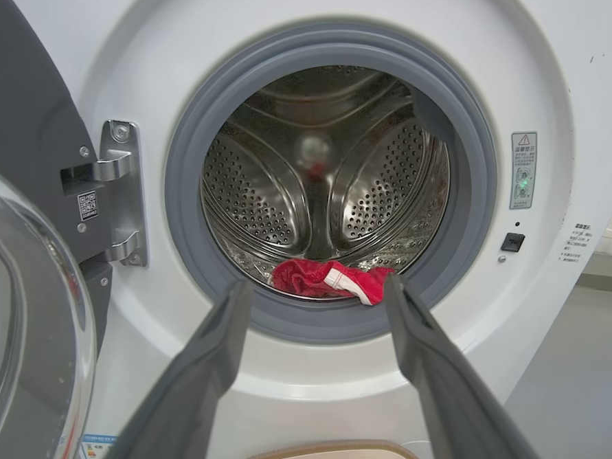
In camera coordinates, pixel (537,220) has a depth of 349 millimeters.
Of the grey gasket at (471,193) and pixel (434,335), the one sitting further away is the grey gasket at (471,193).
Relative to the camera, pixel (79,38) sits at a depth of 240 millimeters.
Pixel (309,301) sits 454 millimeters from the camera.
The direct distance between pixel (79,38) and pixel (537,220) works out to 450 millimeters.
The z-distance from the camera to pixel (582,119) is 287 millimeters.
Pixel (110,412) sits 414 millimeters from the camera.
The camera sees pixel (560,200) at a depth of 328 millimeters.
